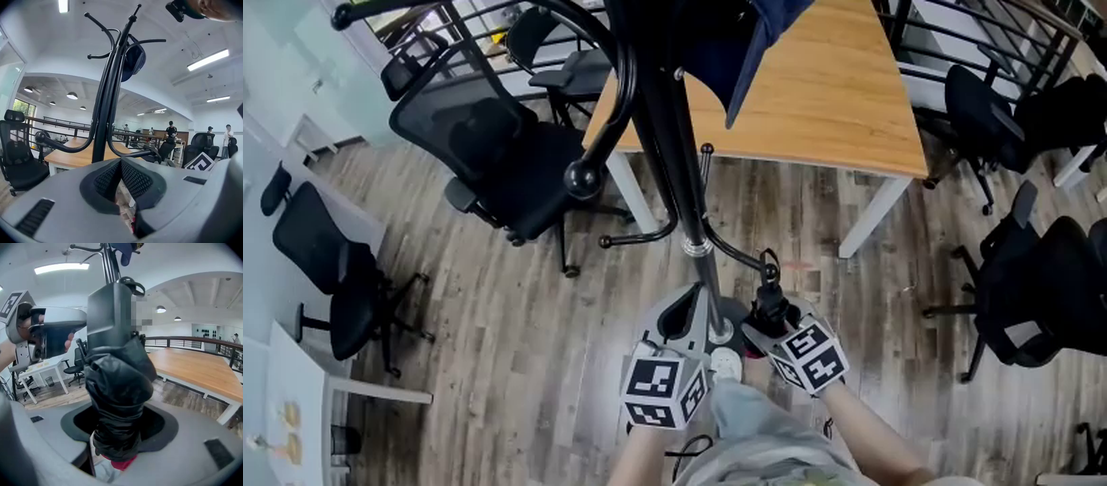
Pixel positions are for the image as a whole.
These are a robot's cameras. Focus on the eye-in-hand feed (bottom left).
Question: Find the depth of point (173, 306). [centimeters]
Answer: That's 286.5 cm.

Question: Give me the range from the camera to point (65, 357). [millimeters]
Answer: Roughly 2087 mm from the viewpoint.

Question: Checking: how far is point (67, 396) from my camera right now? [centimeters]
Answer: 141.0 cm or so.

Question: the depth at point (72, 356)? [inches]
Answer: Its depth is about 88.3 in.

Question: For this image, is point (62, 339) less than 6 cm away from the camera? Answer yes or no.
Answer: no

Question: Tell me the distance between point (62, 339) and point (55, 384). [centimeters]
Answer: The distance is about 296.4 cm.

